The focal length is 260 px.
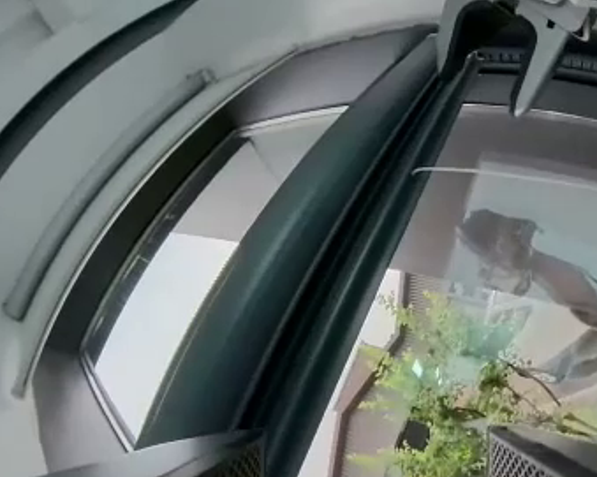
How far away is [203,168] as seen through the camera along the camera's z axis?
0.783 m

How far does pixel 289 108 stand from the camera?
26.26 inches

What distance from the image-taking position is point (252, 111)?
0.753 m

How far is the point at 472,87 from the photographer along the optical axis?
1.122ft

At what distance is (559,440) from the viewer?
0.116 ft

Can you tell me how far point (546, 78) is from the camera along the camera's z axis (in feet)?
0.499

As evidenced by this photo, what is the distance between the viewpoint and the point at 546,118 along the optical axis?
0.911 feet
